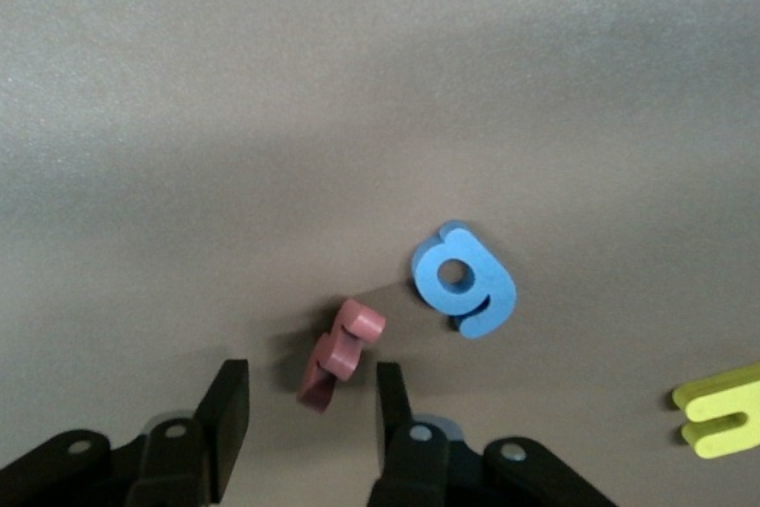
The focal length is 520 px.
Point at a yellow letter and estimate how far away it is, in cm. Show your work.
Pixel: (727, 406)
Edges: (716, 375), (737, 451)
Span in pixels = √((737 − 716)² + (451 − 375)²) = 79 px
Physical span ≈ 2.5 cm
Depth = focal length × physical span ÷ span in pixels = 520 × 2.5 ÷ 79 = 16.5 cm
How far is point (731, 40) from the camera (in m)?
0.139
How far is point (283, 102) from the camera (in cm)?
14.8
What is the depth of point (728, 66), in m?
0.141
